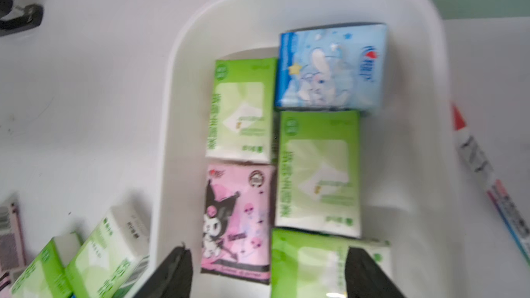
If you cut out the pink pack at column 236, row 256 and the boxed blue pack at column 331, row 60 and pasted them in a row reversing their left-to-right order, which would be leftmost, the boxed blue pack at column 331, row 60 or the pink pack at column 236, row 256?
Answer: the boxed blue pack
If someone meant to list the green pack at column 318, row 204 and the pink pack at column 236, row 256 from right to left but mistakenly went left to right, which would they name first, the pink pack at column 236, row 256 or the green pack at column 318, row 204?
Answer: the pink pack
